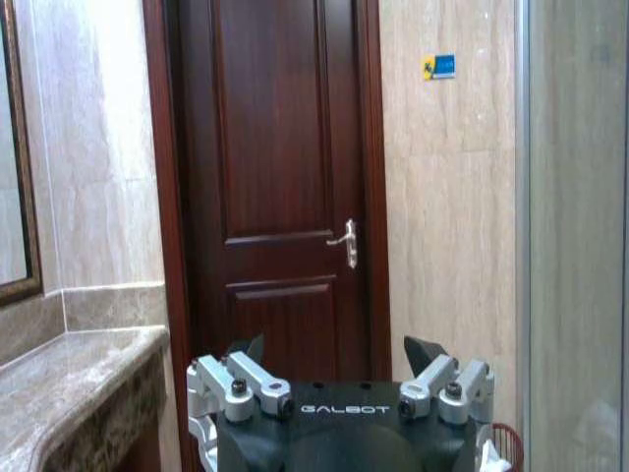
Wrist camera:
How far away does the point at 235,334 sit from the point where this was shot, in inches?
50.4 in.
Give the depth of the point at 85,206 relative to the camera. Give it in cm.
115.5 cm.
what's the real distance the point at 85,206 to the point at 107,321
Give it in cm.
32.2 cm.
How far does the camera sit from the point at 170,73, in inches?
45.0 in.
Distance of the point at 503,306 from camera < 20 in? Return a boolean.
False
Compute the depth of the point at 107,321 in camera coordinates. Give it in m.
1.151 m.
